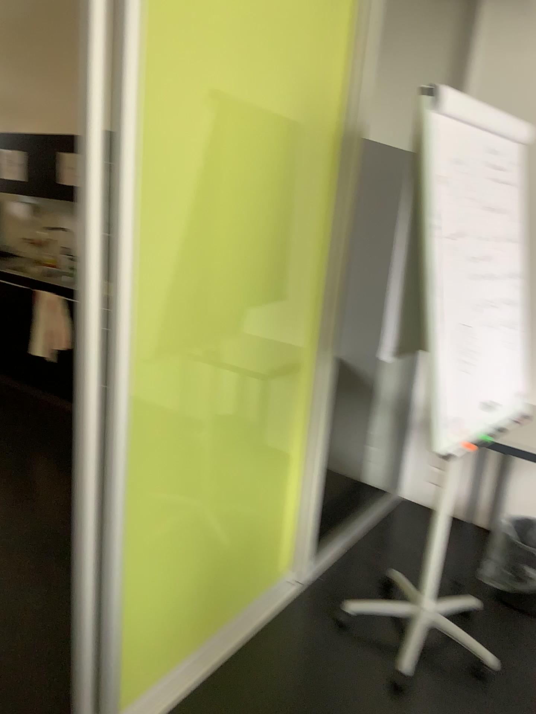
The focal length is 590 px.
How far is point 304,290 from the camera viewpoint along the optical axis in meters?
2.07

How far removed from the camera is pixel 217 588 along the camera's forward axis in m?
2.15

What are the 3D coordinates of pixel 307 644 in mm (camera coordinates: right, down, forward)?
(149, 1096, 2207)

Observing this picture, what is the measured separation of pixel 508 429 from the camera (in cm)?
227

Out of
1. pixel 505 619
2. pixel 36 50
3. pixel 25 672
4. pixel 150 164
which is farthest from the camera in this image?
pixel 36 50

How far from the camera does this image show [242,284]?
1854 mm

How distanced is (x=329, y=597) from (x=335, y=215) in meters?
1.55

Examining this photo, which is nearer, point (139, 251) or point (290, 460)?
point (139, 251)

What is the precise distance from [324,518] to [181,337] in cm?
179

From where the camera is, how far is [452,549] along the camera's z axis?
2945 millimetres

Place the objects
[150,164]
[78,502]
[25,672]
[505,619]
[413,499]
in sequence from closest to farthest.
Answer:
1. [150,164]
2. [78,502]
3. [25,672]
4. [505,619]
5. [413,499]

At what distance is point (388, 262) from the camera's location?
313cm

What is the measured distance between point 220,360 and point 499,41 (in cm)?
214

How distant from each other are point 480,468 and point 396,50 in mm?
2176

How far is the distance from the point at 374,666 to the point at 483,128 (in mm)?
1858

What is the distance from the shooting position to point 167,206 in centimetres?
148

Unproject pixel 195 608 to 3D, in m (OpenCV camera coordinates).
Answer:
(-0.25, 0.89, 2.05)

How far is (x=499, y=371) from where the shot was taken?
204 centimetres

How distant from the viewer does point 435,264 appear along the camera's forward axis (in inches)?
72.7

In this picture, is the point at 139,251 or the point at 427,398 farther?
the point at 427,398

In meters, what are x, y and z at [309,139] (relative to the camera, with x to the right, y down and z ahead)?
(0.14, -0.67, 1.91)

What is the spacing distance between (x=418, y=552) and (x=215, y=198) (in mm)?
2074

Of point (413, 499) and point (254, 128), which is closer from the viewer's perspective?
point (254, 128)
